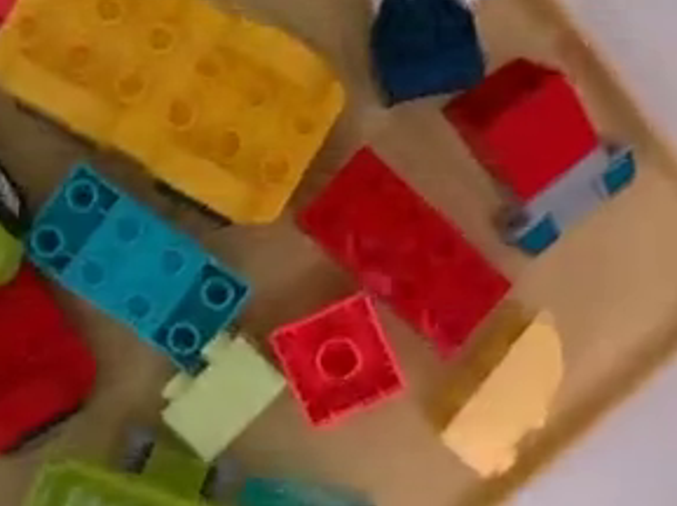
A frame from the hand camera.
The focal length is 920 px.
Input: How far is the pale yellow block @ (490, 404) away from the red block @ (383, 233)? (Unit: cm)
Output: 6.0 centimeters
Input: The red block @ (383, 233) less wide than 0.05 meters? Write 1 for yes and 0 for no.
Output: 1
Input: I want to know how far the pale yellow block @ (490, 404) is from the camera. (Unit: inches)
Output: 10.7 inches
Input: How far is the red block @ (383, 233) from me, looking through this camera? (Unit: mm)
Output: 278 millimeters
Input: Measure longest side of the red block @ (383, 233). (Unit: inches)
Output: 2.4 inches
